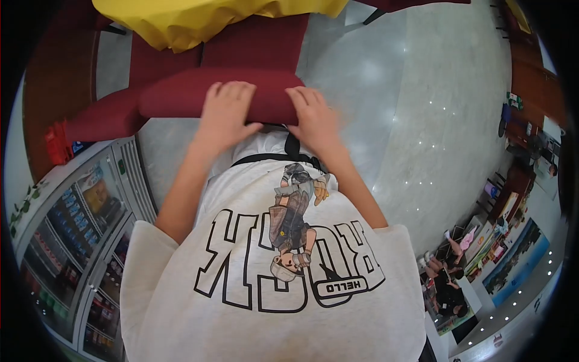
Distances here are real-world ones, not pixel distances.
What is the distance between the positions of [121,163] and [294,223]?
152.8cm

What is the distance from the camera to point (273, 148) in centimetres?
38.7

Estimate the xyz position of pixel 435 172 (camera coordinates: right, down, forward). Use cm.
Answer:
(191.3, -6.8, 191.6)

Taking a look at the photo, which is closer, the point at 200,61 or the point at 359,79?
the point at 200,61

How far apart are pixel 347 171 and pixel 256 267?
254mm

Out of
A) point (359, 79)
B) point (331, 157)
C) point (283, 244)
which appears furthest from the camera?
point (359, 79)

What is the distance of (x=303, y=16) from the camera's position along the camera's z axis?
0.59 metres

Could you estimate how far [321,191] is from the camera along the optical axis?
0.27m

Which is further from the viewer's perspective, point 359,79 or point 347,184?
point 359,79

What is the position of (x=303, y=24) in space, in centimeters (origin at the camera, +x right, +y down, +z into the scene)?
(5.7, -68.8, 62.3)

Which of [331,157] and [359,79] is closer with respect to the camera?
[331,157]

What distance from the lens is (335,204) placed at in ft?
0.97

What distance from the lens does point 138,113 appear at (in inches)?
12.14

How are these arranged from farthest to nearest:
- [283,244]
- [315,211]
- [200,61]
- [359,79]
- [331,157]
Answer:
1. [359,79]
2. [200,61]
3. [331,157]
4. [315,211]
5. [283,244]

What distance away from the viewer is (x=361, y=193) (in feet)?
1.15

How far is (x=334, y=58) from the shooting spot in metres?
1.12

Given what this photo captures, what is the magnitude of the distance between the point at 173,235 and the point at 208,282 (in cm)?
19.4

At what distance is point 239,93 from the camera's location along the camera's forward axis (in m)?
0.30

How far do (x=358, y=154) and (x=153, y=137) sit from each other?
181.7cm

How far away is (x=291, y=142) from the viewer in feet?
1.26

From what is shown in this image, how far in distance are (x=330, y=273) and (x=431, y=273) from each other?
4.20m

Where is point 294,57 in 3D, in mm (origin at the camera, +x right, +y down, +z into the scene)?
(17, -548, 718)

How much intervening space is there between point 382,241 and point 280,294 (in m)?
0.20
